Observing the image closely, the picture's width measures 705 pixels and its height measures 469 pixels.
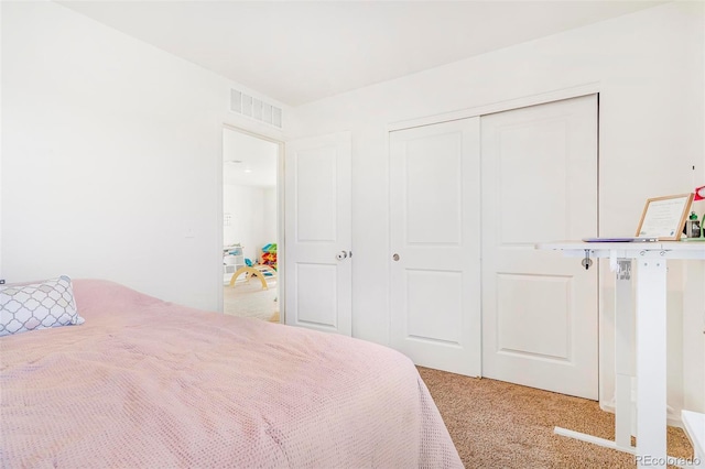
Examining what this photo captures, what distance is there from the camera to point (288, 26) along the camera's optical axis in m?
2.26

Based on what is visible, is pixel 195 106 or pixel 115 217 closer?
pixel 115 217

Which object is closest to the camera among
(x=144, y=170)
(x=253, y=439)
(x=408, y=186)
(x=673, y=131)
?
(x=253, y=439)

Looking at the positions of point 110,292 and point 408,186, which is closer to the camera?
point 110,292

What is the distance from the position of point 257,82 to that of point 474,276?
97.0 inches

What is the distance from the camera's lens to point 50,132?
2002 mm

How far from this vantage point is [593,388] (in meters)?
2.23

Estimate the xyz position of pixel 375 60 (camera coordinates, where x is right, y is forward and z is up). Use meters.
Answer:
(0.17, 2.69, 1.35)

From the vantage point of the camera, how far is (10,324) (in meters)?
1.53

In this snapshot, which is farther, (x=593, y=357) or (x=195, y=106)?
(x=195, y=106)

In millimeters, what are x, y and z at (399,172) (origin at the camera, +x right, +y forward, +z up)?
(403, 2998, 536)

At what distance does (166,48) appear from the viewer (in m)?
2.54

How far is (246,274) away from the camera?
7992mm

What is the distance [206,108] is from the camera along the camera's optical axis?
2840 millimetres

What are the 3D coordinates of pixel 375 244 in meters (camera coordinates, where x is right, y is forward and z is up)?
(0.20, 3.12, -0.09)

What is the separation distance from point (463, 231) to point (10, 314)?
8.73 feet

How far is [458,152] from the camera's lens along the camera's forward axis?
107 inches

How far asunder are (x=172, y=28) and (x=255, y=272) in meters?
4.72

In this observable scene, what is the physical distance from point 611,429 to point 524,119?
1981 millimetres

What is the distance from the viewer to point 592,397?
223cm

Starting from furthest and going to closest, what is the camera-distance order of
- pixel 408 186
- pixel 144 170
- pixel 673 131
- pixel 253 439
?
pixel 408 186
pixel 144 170
pixel 673 131
pixel 253 439

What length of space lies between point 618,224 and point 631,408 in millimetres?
1051

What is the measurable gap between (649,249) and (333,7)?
1999 millimetres
